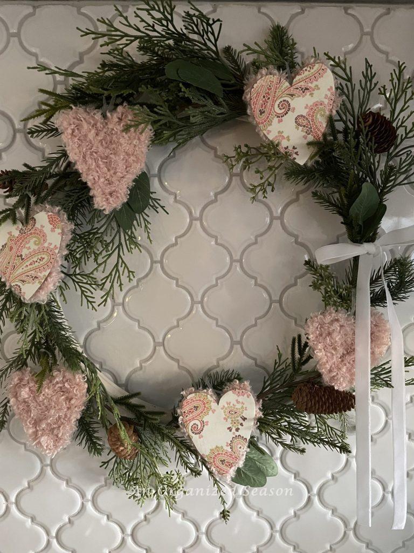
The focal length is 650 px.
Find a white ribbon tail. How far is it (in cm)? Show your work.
Location: (364, 391)
Endpoints: (364, 256), (364, 524)
Size in the image = 524 - 256 = 268 px
True size: about 30.9 cm
Depth = focal length * true size / size in the image = 650 * 30.9 / 268 = 74.9 cm
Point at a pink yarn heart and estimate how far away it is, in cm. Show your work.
Location: (104, 152)
Endpoints: (84, 108), (126, 200)
Size in the image = sqrt((126 - 84)^2 + (200 - 108)^2) = 101 px
True size: about 11.4 cm
Depth = focal length * true size / size in the image = 650 * 11.4 / 101 = 73.4 cm
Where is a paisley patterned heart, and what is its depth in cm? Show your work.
Location: (292, 108)
Endpoints: (279, 148), (314, 62)
Size in the image = sqrt((314 - 279)^2 + (148 - 62)^2) = 93 px
True size: about 10.7 cm
Depth = focal length * true size / size in the image = 650 * 10.7 / 93 = 74.8 cm
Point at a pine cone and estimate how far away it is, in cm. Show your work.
Location: (322, 399)
Endpoints: (292, 396), (354, 403)
Size in the image = sqrt((354 - 292)^2 + (403 - 396)^2) = 62 px
True size: about 7.4 cm
Depth = focal length * true size / size in the image = 650 * 7.4 / 62 = 77.6 cm
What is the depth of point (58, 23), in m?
0.783
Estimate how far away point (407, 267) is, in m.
0.775
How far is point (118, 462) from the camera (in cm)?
79.6
